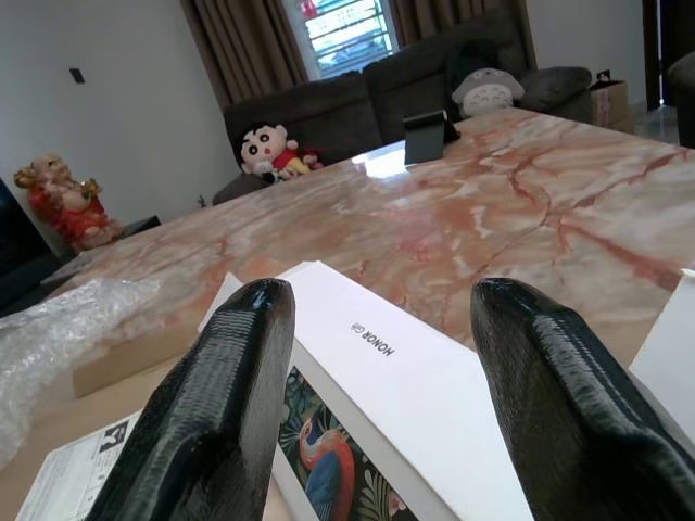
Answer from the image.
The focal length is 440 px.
Report the depth value at the long white Honor box at (391, 357).
[a] 37 cm
[b] 109 cm
[c] 64 cm
[d] 22 cm
[d] 22 cm

Can you measure the spot at (261, 337) to the long white Honor box at (391, 357)?
[a] 8 cm
[b] 16 cm
[c] 30 cm
[b] 16 cm

Determine whether the spot at (369, 383) is located at a distance greater than 9 cm from the camera.
[a] No
[b] Yes
[b] Yes

Distance from camera to the spot at (185, 274): does it exceed 80 cm?
[a] Yes
[b] No
[b] No

Depth of the spot at (79, 276) from the viewer?
[a] 78 cm
[b] 140 cm
[c] 44 cm
[a] 78 cm

What distance is the spot at (38, 477) from the camera at?
[a] 17 cm
[b] 27 cm
[c] 7 cm
[d] 11 cm
[b] 27 cm

